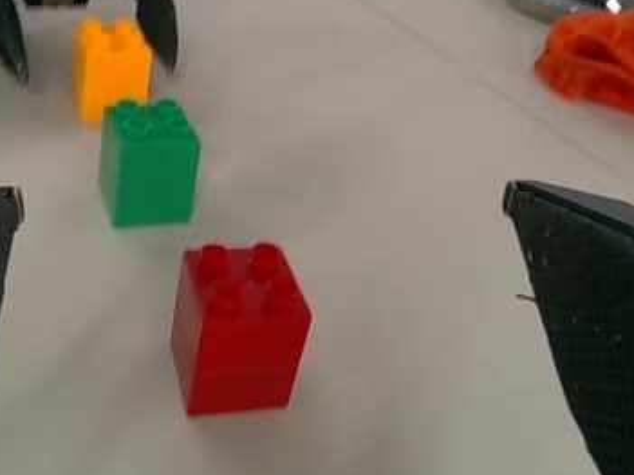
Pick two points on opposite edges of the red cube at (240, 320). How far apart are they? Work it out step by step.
Real size ≈ 4.8 cm
Edge pixels: (238, 249), (243, 411)
Apparent size = sqrt((243 - 238)^2 + (411 - 249)^2) = 162 px
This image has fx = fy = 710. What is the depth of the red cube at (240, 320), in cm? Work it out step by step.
Depth = focal length * real size / apparent size = 710 * 4.8 / 162 = 21.0 cm
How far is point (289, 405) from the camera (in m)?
0.216
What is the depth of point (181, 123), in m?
0.277
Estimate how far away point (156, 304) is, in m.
0.246
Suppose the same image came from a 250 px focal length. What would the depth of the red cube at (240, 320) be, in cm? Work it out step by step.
Depth = focal length * real size / apparent size = 250 * 4.8 / 162 = 7.4 cm
